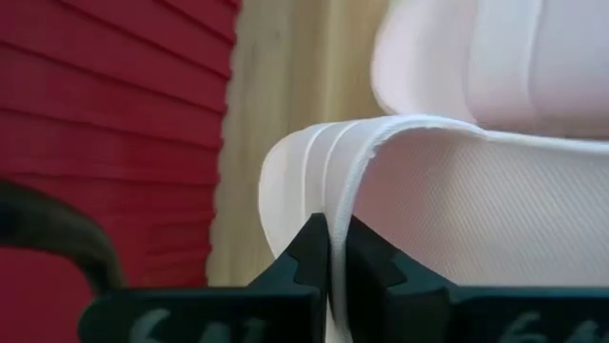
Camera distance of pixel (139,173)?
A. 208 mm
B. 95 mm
A.
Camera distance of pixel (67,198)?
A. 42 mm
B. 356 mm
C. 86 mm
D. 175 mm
D.
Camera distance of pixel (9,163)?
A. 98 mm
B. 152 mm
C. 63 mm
B.
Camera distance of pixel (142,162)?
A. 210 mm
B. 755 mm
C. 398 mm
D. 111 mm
A.
